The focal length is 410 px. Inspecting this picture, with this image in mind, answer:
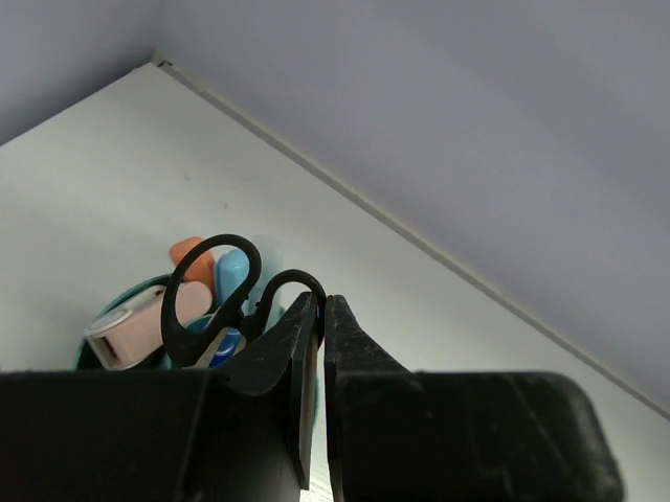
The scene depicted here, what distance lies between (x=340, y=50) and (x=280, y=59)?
0.263ft

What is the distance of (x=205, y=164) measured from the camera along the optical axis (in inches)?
18.35

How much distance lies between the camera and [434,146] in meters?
0.53

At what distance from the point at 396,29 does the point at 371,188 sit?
21.4cm

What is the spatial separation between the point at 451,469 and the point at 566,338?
0.77 metres

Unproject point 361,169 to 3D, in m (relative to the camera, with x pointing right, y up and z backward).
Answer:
(0.034, 0.124, -0.583)

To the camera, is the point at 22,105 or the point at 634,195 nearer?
the point at 22,105

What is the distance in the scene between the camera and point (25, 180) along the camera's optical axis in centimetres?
34.6

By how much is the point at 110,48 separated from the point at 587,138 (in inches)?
21.87

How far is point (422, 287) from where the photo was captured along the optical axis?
0.55m

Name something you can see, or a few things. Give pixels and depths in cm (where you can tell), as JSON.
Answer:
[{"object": "black-handled scissors", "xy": [253, 317]}, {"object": "pink-and-white marker", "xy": [137, 323], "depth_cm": 21.7}]

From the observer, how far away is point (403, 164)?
1.838ft

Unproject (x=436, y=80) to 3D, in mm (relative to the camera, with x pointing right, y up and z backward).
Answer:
(114, 206, -474)

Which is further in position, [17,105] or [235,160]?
[235,160]

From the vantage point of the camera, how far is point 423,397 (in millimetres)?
32

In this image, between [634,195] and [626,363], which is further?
[626,363]

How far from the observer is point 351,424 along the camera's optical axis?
1.29 inches

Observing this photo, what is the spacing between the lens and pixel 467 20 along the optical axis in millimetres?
426
